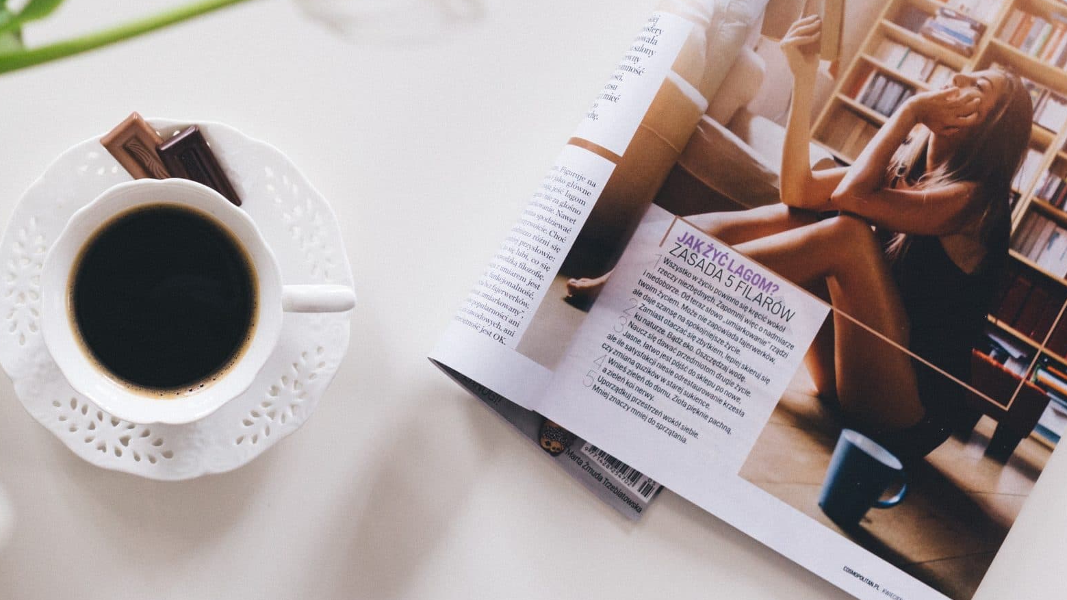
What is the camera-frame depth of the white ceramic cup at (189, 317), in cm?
54.5
